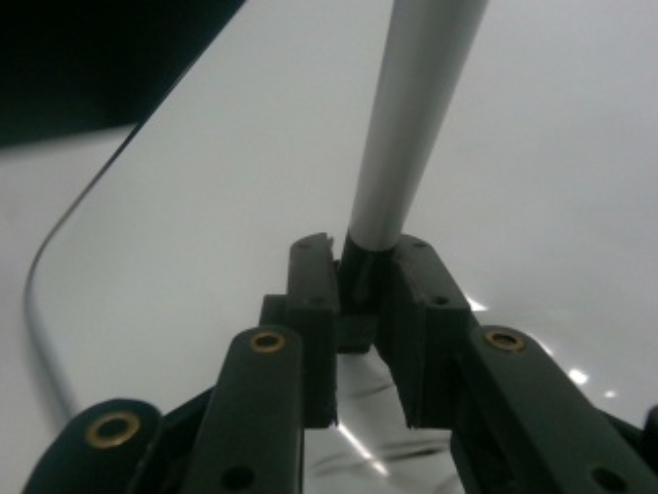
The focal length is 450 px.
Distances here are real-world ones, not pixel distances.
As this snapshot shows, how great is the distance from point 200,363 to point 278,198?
0.197 feet

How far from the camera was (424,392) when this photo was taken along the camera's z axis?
0.077 metres

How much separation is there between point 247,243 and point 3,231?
0.218 metres

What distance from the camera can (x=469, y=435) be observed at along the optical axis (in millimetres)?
72

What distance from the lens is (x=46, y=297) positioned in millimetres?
190

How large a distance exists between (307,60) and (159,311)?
11.1cm

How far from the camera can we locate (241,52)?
0.198 meters

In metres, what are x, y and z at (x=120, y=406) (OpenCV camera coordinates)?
(-0.029, 0.022, 0.060)

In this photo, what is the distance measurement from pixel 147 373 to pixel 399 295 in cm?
10.3

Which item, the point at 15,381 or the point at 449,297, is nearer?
the point at 449,297

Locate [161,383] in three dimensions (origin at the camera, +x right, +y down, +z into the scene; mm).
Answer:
(-55, 45, 144)

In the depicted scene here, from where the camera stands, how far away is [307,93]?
169 mm

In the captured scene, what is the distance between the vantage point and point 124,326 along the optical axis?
6.39 inches

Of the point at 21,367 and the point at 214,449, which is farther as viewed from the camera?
the point at 21,367

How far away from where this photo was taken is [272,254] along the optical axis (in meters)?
0.146

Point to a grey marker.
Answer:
(412, 112)

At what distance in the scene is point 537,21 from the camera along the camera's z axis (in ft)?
0.512

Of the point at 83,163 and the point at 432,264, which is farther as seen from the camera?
the point at 83,163
